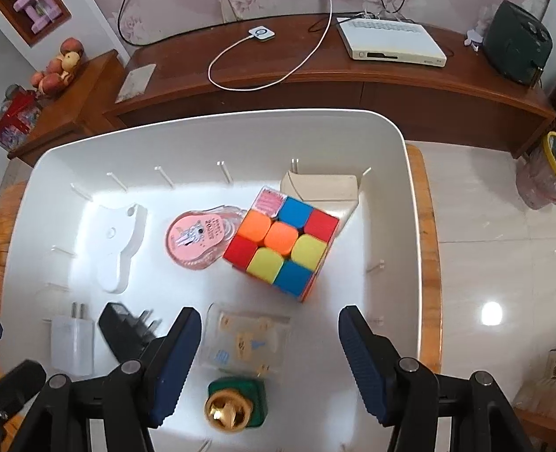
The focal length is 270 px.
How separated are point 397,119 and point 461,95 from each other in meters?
0.26

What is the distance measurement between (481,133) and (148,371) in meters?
1.22

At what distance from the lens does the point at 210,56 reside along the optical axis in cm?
75.0

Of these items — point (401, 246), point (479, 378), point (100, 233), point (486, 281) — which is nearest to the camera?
point (479, 378)

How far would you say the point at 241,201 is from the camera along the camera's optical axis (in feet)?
0.75

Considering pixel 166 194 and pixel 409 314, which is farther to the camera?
pixel 166 194

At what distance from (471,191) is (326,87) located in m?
0.68

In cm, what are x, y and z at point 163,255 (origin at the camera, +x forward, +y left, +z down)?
(22.2, 10.0, 2.5)

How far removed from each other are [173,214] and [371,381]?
21.1cm

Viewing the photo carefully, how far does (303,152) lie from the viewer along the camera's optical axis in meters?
0.19

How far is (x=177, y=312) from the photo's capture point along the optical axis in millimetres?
203

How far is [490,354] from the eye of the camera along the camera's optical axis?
25.92 inches

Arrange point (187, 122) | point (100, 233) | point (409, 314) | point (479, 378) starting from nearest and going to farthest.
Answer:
1. point (479, 378)
2. point (409, 314)
3. point (187, 122)
4. point (100, 233)

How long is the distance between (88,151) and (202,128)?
0.11 metres

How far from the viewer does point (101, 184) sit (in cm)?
23.9

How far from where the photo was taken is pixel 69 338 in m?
0.18

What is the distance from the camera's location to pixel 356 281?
0.20m

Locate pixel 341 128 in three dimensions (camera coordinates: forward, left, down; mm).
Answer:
(160, -40, -62)

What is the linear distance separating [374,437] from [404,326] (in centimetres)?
8.2

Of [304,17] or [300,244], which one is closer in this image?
[300,244]

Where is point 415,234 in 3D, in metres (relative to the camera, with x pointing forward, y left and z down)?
(0.121, -0.067, 0.003)

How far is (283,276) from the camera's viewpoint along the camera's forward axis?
151 millimetres

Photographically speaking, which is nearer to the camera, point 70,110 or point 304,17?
point 70,110
